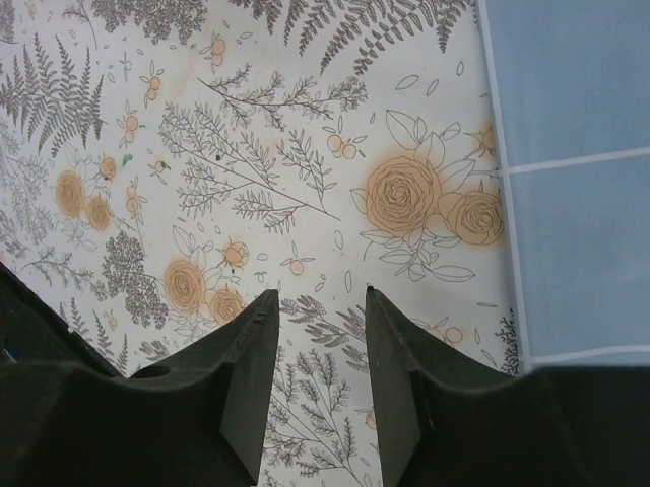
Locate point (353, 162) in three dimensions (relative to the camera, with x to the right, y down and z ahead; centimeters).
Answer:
(1.6, -4.7, 22.0)

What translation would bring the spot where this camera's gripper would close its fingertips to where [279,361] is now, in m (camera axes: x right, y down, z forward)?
(-0.028, 0.054, 0.108)

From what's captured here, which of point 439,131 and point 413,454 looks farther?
point 439,131

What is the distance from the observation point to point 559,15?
165 millimetres

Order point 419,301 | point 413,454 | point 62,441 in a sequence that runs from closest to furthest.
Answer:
point 62,441 < point 413,454 < point 419,301

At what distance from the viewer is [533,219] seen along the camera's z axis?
0.170m

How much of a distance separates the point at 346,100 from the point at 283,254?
0.318ft

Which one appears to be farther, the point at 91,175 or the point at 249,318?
the point at 91,175

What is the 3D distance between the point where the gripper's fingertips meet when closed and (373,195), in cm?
8.8

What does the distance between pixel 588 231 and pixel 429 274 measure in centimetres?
7.3

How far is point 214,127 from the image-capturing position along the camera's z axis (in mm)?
261

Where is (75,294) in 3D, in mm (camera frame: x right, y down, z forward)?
(-221, 42, 350)

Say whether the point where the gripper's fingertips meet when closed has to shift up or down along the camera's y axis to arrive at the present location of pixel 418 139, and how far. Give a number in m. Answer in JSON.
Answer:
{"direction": "up", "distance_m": 0.075}

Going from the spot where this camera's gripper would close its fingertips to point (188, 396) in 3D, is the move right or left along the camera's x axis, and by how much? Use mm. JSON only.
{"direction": "left", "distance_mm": 17}

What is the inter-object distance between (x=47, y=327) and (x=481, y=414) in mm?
446

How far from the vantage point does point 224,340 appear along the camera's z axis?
0.095 meters

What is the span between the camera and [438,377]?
0.070 metres

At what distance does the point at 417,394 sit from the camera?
6.5cm

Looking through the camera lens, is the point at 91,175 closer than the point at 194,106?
No

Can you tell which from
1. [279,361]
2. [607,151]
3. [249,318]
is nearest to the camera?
[249,318]

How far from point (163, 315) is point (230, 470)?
250 millimetres

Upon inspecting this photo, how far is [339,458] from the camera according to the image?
0.804ft

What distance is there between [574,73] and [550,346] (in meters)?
0.116

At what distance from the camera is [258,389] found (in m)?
0.104

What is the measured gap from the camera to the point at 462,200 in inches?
7.76

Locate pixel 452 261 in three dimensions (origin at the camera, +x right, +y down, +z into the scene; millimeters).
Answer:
(64, 7, 202)

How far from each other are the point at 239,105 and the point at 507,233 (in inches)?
6.92
